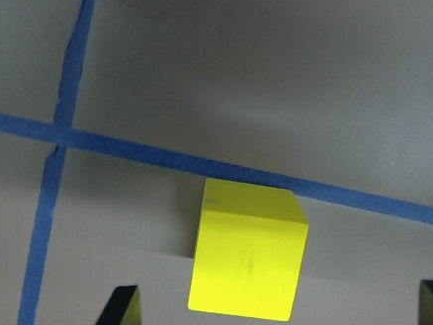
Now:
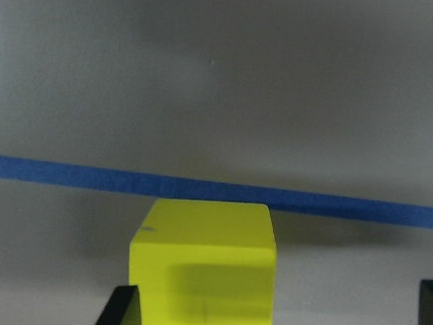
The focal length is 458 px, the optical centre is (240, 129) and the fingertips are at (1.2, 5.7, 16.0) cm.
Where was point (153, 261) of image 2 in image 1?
[218, 225]
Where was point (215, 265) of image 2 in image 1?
[263, 233]
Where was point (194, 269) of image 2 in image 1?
[247, 234]
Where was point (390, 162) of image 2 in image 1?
[389, 166]
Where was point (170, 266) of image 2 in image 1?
[230, 230]
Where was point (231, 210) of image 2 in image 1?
[267, 192]
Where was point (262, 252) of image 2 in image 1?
[299, 226]
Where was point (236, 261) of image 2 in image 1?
[279, 231]
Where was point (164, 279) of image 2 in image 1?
[224, 239]
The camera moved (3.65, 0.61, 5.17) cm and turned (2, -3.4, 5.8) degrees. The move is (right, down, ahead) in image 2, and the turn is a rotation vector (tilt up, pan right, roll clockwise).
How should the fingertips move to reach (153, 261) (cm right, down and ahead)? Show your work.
Same point in image 1: (218, 225)
Lens distortion: small
With the camera's turn undone = (218, 225) rotated by (-2, 3.4, -5.8) degrees = (256, 242)
Parallax in x = 256 − 153 = 103 px
Pixels from centre = 256 − 240 = 16 px
Depth = (focal length × move right − pixels from centre × move ahead) ÷ parallax = (458 × 3.65 − 16 × 5.17) ÷ 103 = (1671.7 − 82.72) ÷ 103 = 1588.98 ÷ 103 = 15.4 cm
Right of the camera = (x − centre x) × depth ÷ focal length = (153 − 240) × 15.4 ÷ 458 = -2.9 cm
Down from the camera = (y − centre y) × depth ÷ focal length = (261 − 129) × 15.4 ÷ 458 = 4.4 cm
Offset = (right, down, depth) − fingertips = (-2.9, 4.4, 15.4) − (1.2, 5.7, 16.0) = (-4.1, -1.3, -0.6) cm
Would closing now pinch that exact spot? maybe
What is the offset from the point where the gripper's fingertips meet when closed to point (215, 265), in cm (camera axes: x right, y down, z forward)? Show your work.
Same point in image 1: (263, 233)
Lens distortion: small
With the camera's turn undone = (263, 233) rotated by (-2, 3.4, -5.8) degrees = (302, 246)
Parallax in x = 302 − 215 = 87 px
Pixels from centre = 302 − 240 = 62 px
Depth = (focal length × move right − pixels from centre × move ahead) ÷ parallax = (458 × 3.65 − 62 × 5.17) ÷ 87 = (1671.7 − 320.54) ÷ 87 = 1351.16 ÷ 87 = 15.5 cm
Right of the camera = (x − centre x) × depth ÷ focal length = (215 − 240) × 15.5 ÷ 458 = -0.8 cm
Down from the camera = (y − centre y) × depth ÷ focal length = (265 − 129) × 15.5 ÷ 458 = 4.6 cm
Offset = (right, down, depth) − fingertips = (-0.8, 4.6, 15.5) − (1.2, 5.7, 16.0) = (-2.0, -1.1, -0.5) cm
Would closing now pinch that exact spot? maybe
